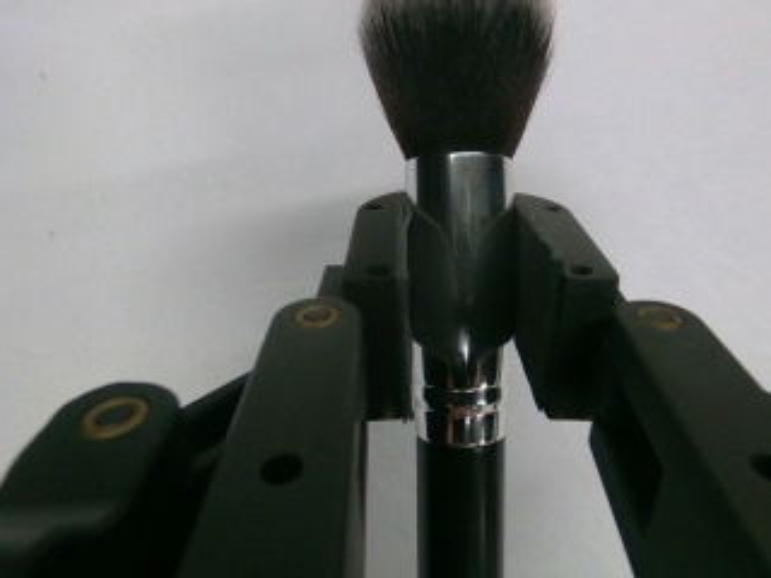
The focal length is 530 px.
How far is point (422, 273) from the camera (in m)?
0.101
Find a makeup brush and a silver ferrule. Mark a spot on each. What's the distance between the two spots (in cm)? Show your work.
Makeup brush: at (456, 51), depth ≈ 9.6 cm
Silver ferrule: at (458, 179), depth ≈ 10.1 cm
Offset in the image plane ≈ 2.3 cm
Depth offset = 10.1 − 9.6 = 0.5 cm
Total distance = √(offset in the image plane² + depth offset²) = √(2.3² + 0.5²) = 2.4 cm
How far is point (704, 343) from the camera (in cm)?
7.3
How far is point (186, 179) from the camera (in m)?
0.153
